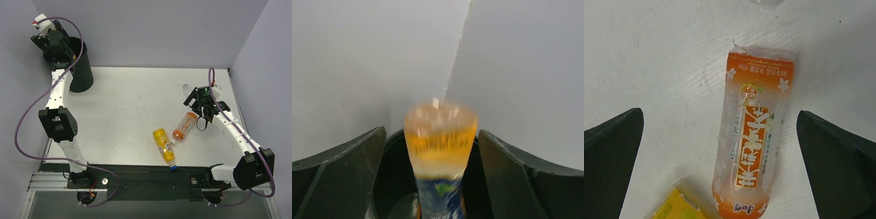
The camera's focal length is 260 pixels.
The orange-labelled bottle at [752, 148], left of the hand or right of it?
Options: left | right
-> right
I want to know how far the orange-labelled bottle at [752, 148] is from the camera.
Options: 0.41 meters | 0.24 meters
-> 0.24 meters
